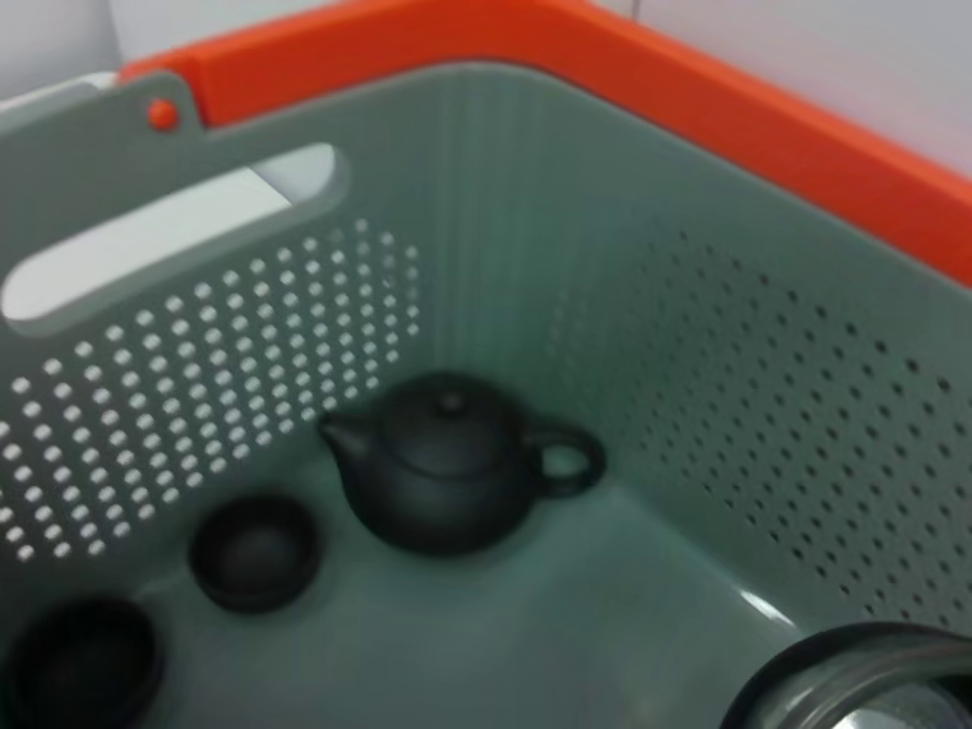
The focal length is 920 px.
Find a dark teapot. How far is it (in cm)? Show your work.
Pixel: (444, 474)
Edge pixels: (349, 502), (540, 427)
Size in the image = sqrt((540 - 349)^2 + (502 - 427)^2) = 205 px
True size: about 8.5 cm
Distance from the camera = focal length * true size / size in the image = 920 * 8.5 / 205 = 38.1 cm
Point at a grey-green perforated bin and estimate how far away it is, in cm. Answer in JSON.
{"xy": [508, 231], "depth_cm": 34.1}
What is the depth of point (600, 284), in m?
0.34
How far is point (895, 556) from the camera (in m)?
0.31
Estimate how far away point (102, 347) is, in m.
0.28
